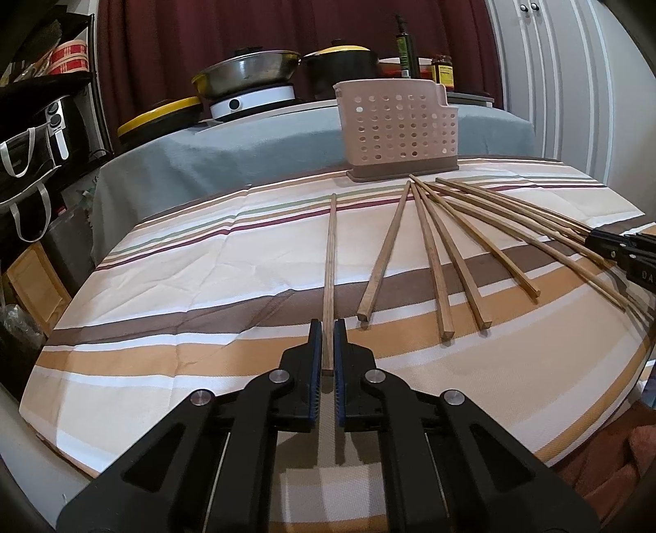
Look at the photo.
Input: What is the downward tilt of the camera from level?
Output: 36 degrees
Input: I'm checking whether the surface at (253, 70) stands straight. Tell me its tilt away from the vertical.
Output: 21 degrees
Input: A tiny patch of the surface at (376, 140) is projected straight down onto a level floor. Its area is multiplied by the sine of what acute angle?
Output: 1 degree
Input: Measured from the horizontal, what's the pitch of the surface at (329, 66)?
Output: 83 degrees
